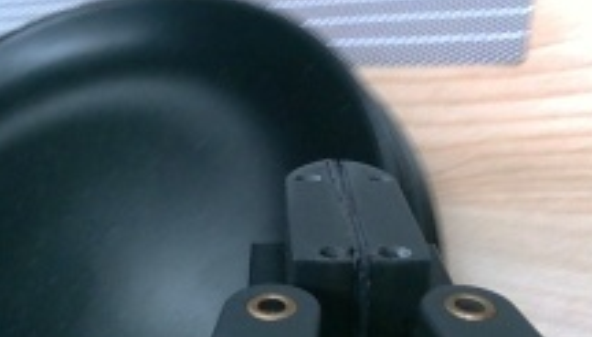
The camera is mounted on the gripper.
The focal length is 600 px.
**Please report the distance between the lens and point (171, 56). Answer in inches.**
about 8.1 inches

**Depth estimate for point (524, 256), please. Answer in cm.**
about 15.4 centimetres

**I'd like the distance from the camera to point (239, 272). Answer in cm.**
about 16.7 centimetres

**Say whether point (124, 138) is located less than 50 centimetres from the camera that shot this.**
yes

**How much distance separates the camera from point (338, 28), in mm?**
about 234 millimetres

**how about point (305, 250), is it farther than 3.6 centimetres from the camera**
yes

